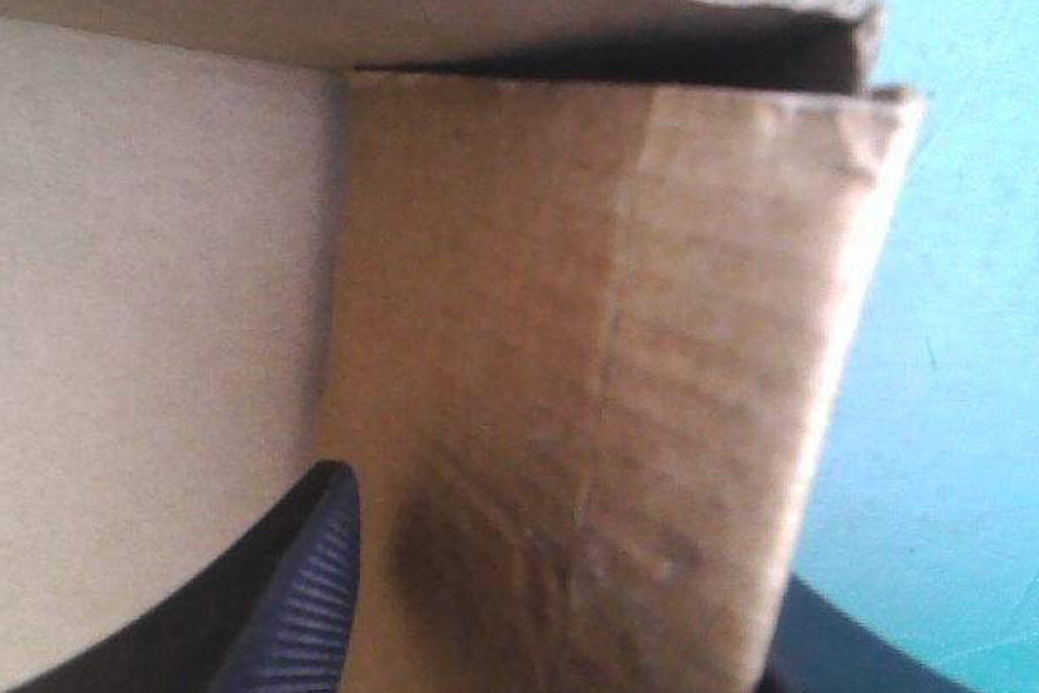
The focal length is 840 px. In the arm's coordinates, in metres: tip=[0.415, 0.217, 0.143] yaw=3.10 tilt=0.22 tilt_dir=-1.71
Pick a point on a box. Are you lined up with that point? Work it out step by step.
Box: pixel (611, 186)
Spot straight below the gripper: (498, 524)
Error right in the image ≈ 0.009 m
Error up in the image ≈ 0.049 m
Image right, in the arm's axes = (cos(yaw), sin(yaw)) = (cos(3.10), sin(3.10)) = (-0.999, 0.042)
Image up, in the arm's axes = (-sin(yaw), cos(yaw)) = (-0.042, -0.999)
Move = error right × image right + error up × image up = 0.009 × (-0.999, 0.042) + 0.049 × (-0.042, -0.999) = (-0.011, -0.049) m
New position = tip + move = (0.415, 0.217) + (-0.011, -0.049) = (0.404, 0.168) m
Length of the move = √((-0.011)² + (-0.049)²) = 0.050 m
Lined up (within 0.02 m)? 0.050 ≥ 0.02, so no
